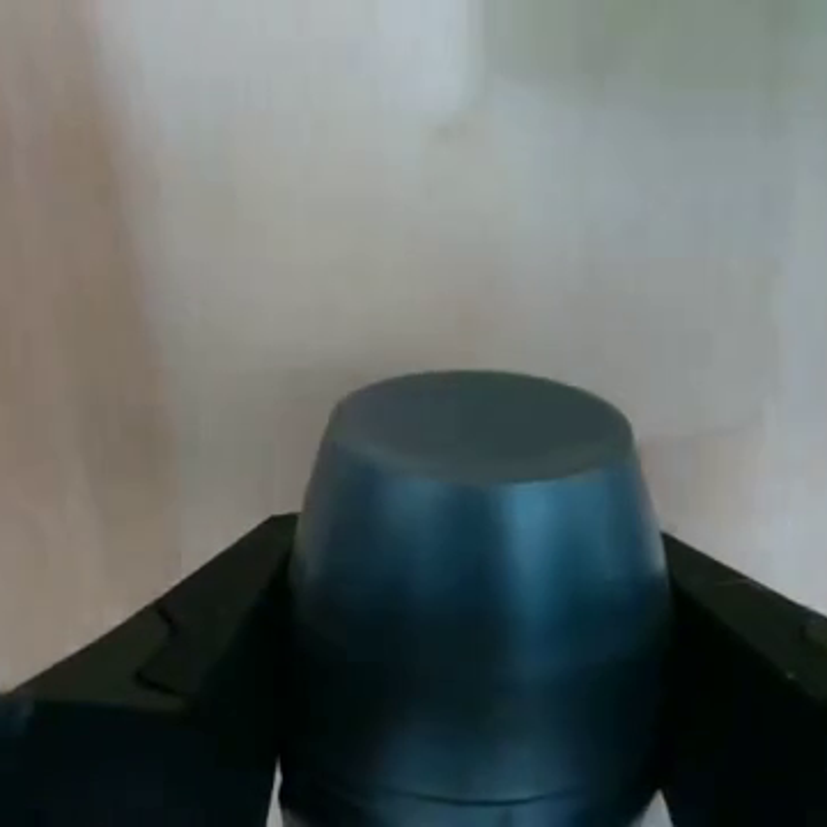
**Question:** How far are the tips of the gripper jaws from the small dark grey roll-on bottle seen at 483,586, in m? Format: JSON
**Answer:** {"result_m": 0.040}

